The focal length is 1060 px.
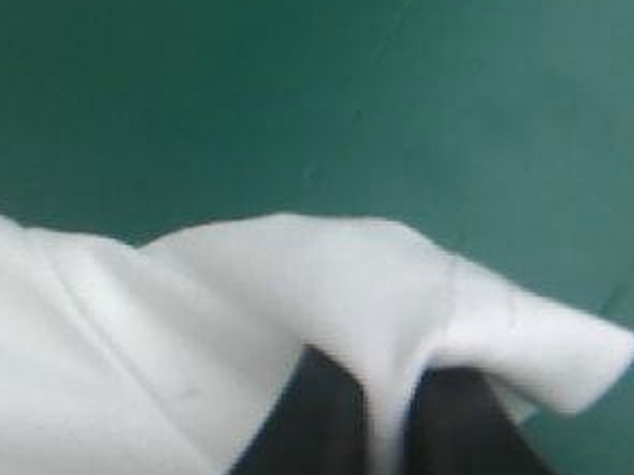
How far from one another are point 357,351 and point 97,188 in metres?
0.128

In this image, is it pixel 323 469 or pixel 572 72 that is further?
pixel 572 72

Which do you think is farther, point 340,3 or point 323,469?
point 340,3

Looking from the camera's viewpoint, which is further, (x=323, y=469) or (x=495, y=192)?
(x=495, y=192)

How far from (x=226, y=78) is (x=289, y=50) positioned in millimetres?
15

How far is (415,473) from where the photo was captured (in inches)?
3.79

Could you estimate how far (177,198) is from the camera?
0.225m

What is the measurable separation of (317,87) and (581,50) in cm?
5.6

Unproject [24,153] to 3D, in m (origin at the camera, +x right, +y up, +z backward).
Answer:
(-0.063, 0.018, -0.232)

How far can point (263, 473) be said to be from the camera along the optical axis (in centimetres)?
9.0

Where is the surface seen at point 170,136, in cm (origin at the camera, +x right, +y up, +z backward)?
(-3.1, 2.2, -22.8)

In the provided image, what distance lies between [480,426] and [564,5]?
0.480ft

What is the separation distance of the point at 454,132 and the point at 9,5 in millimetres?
105

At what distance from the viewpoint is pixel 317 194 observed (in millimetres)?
220

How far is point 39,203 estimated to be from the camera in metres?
0.229

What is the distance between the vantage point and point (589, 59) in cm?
21.7

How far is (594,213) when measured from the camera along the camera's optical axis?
210mm

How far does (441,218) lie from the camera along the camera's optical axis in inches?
8.45

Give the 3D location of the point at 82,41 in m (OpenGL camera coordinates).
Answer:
(-0.052, 0.044, -0.236)

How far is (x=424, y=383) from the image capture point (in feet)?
0.344
